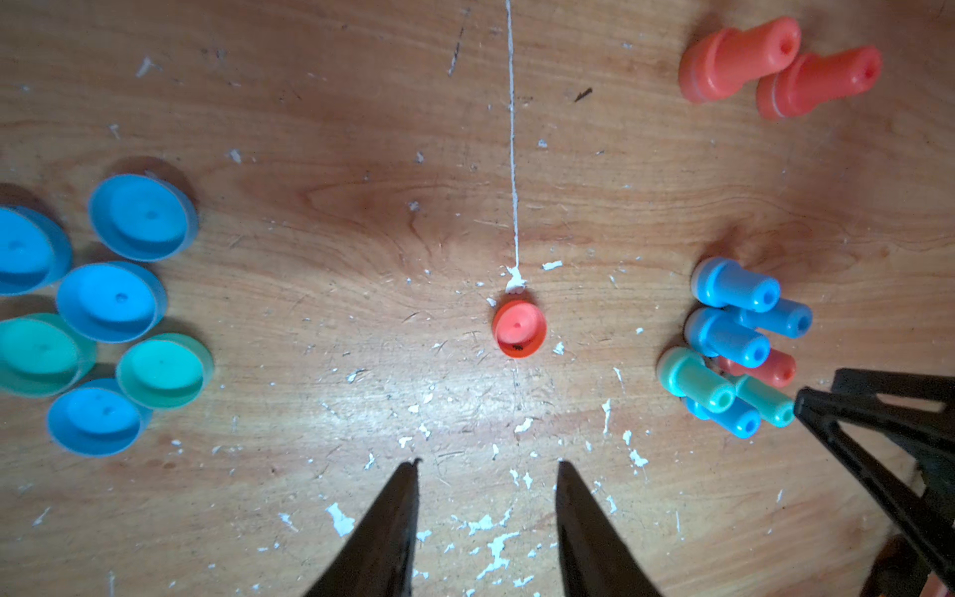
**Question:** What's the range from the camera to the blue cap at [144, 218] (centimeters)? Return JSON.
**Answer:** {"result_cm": 11}

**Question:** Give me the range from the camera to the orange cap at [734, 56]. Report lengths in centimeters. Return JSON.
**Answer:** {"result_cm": 14}

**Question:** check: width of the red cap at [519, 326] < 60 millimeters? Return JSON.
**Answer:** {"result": true}

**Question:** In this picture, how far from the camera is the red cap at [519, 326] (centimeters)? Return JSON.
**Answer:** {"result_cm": 17}

